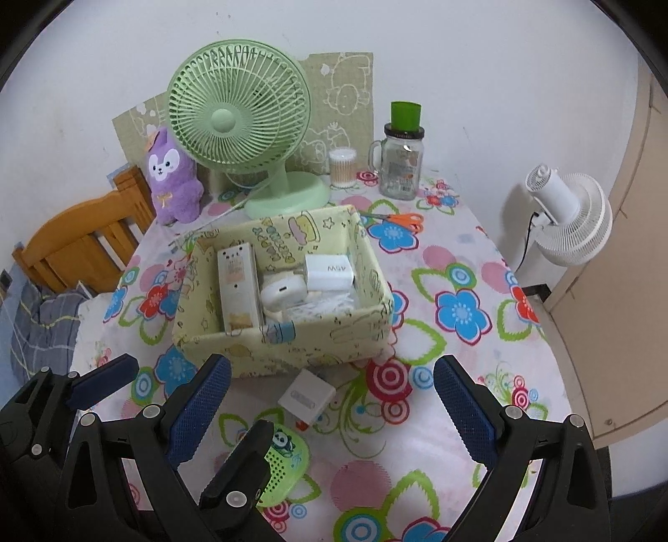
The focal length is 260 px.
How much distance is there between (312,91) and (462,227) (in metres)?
0.398

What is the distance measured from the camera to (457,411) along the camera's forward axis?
8.3 cm

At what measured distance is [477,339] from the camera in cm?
27.8

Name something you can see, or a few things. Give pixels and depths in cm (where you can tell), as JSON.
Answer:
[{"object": "purple plush", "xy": [174, 179], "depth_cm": 41.8}, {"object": "green desk fan", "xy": [237, 125], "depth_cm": 26.6}, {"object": "white fan", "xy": [567, 217]}, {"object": "wooden chair", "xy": [83, 241]}, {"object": "small white cube plug", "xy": [306, 396], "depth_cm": 23.2}, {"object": "white charger", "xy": [327, 272], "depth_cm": 30.5}]

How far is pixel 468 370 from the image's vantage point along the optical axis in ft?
0.838

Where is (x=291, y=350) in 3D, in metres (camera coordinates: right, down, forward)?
(-0.036, 0.057, 0.222)

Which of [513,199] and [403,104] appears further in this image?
[513,199]

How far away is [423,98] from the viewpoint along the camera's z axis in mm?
427

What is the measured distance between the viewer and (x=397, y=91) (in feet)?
1.367

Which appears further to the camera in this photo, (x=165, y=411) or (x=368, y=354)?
(x=368, y=354)

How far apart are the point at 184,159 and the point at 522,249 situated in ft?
2.903

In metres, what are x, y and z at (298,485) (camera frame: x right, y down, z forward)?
(-0.033, 0.195, 0.195)

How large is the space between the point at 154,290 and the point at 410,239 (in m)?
0.443

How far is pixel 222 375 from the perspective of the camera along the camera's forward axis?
0.100 m

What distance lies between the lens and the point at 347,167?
0.475m

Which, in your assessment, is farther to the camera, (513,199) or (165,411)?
(513,199)

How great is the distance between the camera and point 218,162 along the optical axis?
1.056 ft

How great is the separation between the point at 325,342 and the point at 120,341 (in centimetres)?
35.1
